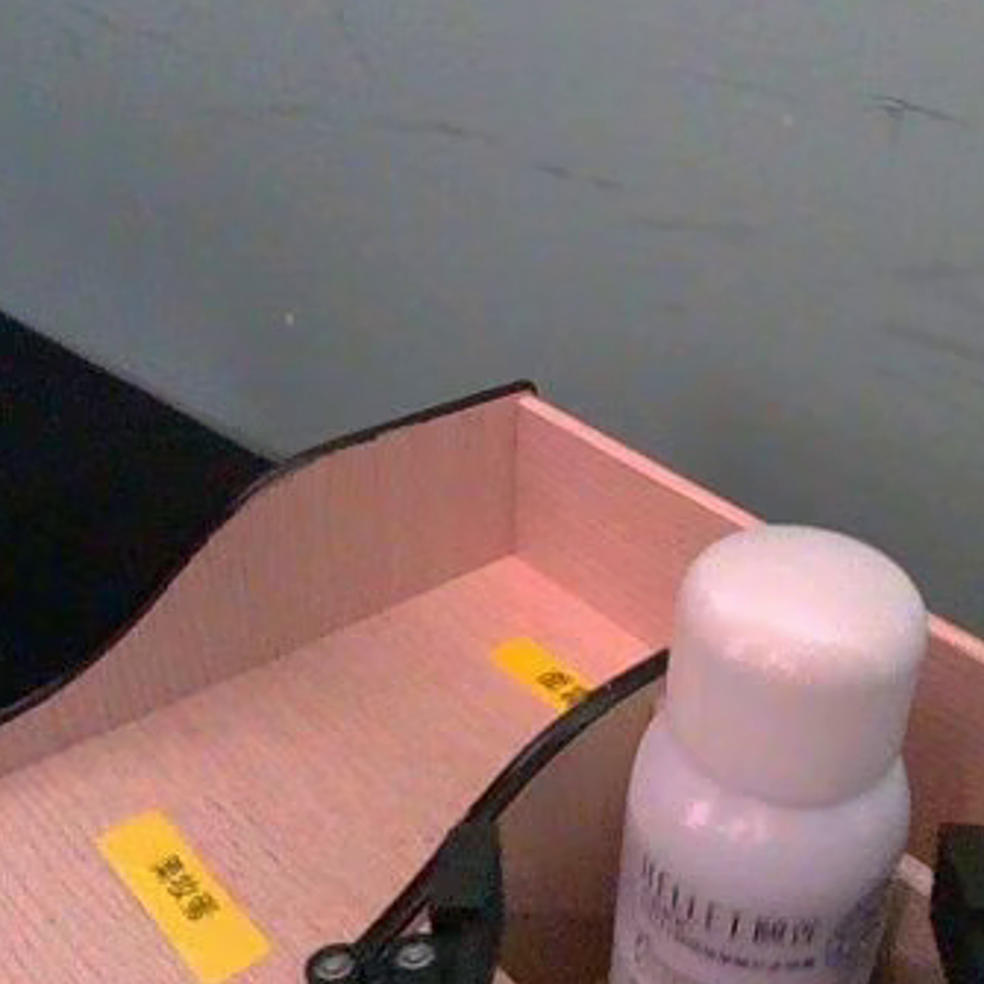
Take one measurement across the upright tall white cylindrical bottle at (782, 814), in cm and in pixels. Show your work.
Physical size: about 4.2 cm
Endpoints: (626, 798), (906, 827)
Size in the image = sqrt((906 - 626)^2 + (827 - 798)^2) = 281 px
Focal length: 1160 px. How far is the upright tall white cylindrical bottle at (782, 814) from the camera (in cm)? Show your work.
Depth = focal length * physical size / size in the image = 1160 * 4.2 / 281 = 17.3 cm
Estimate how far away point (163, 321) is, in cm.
58.1
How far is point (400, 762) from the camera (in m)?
0.276
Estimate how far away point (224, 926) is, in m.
0.231
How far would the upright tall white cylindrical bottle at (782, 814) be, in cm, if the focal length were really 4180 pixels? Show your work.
Depth = focal length * physical size / size in the image = 4180 * 4.2 / 281 = 62.5 cm
